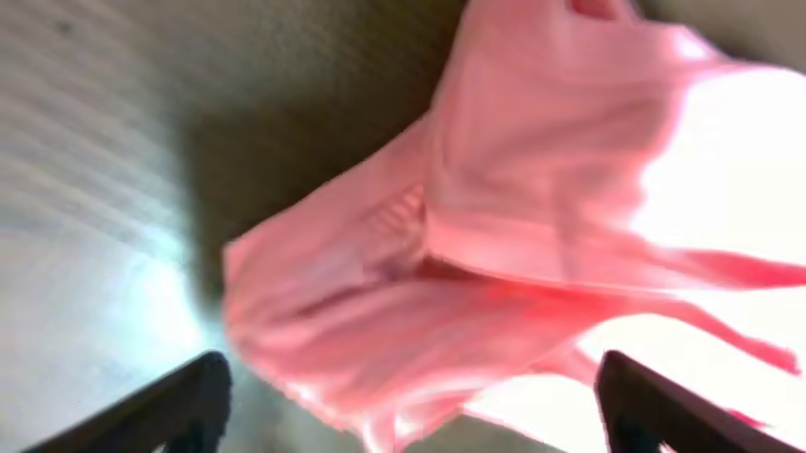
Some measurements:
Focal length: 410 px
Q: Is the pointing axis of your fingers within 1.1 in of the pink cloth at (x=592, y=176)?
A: No.
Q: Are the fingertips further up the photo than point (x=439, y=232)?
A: No.
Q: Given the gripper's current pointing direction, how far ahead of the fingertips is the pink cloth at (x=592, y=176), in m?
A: Approximately 0.032 m.
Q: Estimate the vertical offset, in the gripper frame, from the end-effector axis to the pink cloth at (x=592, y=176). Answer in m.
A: Up 0.037 m.
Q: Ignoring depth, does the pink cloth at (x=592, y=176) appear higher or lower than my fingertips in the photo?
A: Higher.
